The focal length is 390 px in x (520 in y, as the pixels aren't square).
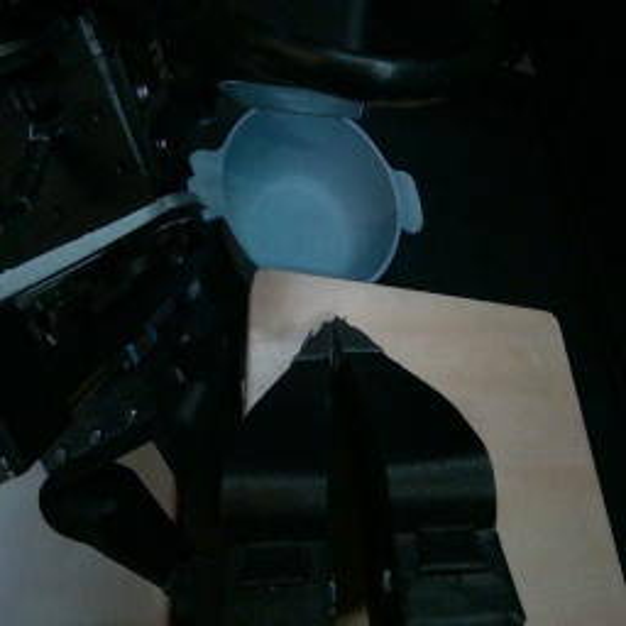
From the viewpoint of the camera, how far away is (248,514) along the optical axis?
0.07 m

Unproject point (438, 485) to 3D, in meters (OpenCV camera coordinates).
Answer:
(0.023, 0.024, 0.071)

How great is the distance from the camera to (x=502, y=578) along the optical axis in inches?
2.59

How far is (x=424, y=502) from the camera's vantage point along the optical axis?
70 millimetres

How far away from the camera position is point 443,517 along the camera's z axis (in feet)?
0.23

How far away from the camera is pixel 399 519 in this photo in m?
0.07

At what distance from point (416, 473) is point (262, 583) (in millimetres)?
31

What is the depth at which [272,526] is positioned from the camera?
0.07m

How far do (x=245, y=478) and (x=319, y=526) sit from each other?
0.01 m

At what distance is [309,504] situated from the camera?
0.230 ft

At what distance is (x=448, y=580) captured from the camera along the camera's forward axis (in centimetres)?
6.6

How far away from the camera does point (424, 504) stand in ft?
0.23

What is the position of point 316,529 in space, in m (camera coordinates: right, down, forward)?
(0.000, 0.030, 0.070)

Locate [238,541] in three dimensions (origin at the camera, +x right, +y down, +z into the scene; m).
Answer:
(-0.014, 0.032, 0.070)

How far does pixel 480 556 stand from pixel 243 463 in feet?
0.15
